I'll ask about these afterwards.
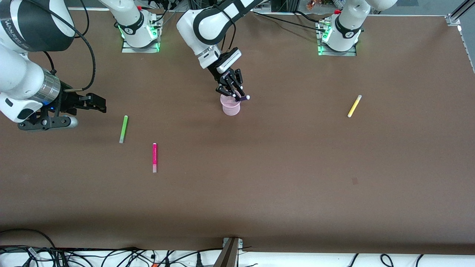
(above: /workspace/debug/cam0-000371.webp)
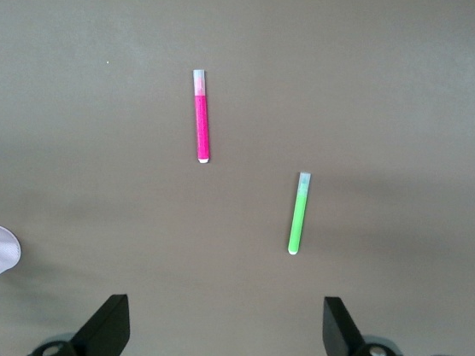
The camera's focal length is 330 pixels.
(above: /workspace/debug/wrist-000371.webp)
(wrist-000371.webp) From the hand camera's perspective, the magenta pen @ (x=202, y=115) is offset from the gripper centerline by 12.3 cm up.
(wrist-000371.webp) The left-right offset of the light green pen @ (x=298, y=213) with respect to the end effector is 8.6 cm right.
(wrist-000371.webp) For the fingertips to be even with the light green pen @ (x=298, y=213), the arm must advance 34.5 cm.
